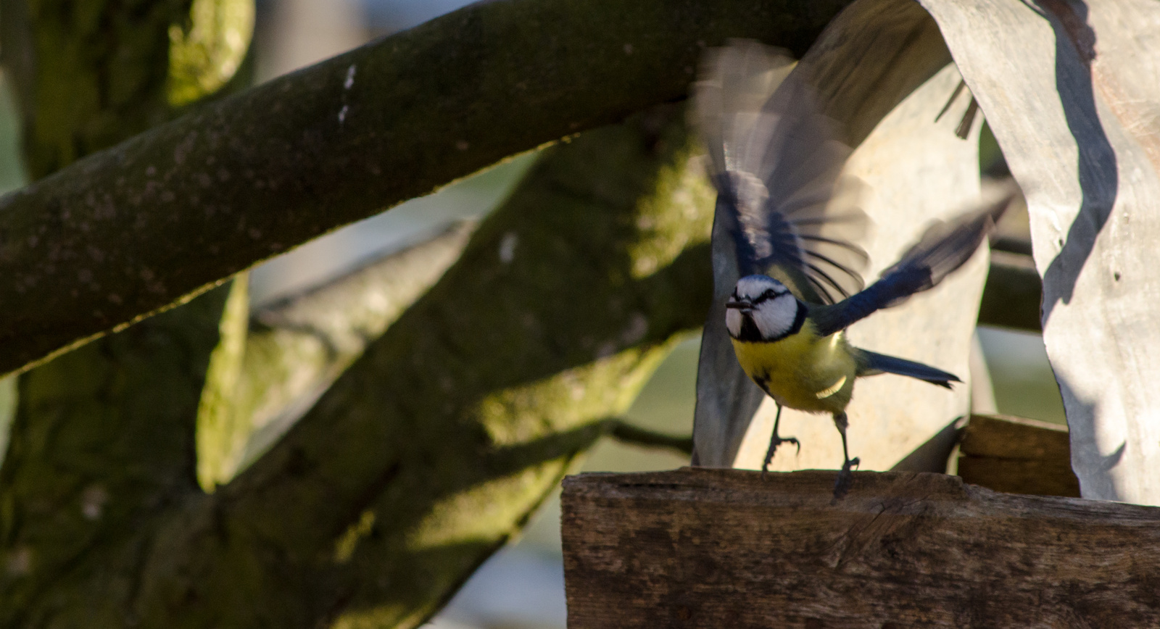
Along its longest axis, the blue tit bird measures 0.120 m.
The blue tit bird is approximately 0.072 m in width.
